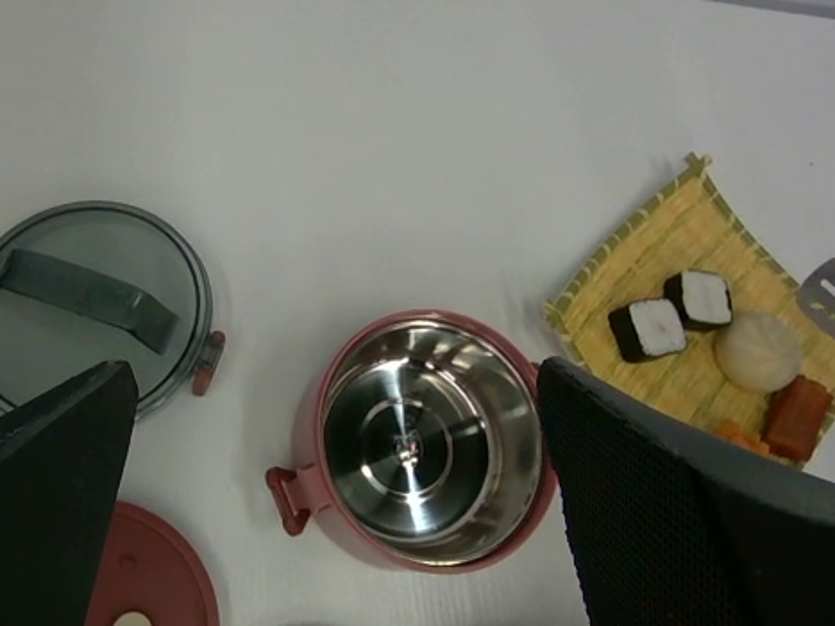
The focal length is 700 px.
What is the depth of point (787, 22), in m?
0.681
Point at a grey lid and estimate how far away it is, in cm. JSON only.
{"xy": [92, 285], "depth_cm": 37.0}
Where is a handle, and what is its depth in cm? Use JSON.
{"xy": [283, 483], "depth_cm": 38.7}
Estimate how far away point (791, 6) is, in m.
0.704
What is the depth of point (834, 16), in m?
0.717
